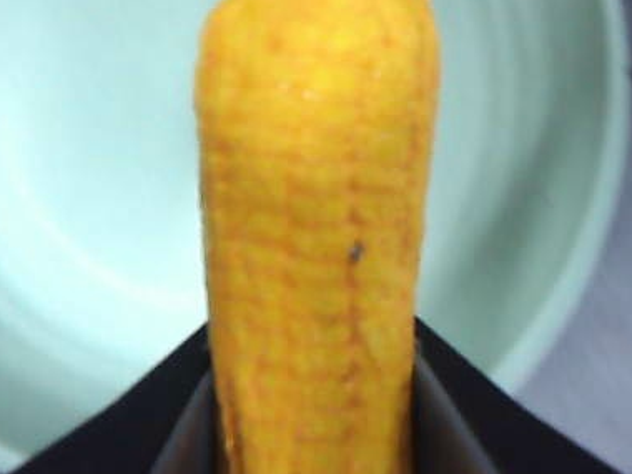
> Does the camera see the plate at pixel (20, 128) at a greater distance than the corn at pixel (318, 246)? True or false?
true
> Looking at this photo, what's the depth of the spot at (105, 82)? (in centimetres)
19.8
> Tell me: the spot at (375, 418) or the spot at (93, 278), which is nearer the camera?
spot at (375, 418)
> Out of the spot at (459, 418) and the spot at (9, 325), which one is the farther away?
spot at (9, 325)
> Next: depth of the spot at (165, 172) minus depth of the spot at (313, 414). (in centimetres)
10.9
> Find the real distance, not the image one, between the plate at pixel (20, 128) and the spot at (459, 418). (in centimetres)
15.2
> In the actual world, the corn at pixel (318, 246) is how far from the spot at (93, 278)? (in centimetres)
13.5
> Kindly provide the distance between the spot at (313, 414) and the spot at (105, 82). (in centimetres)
13.3
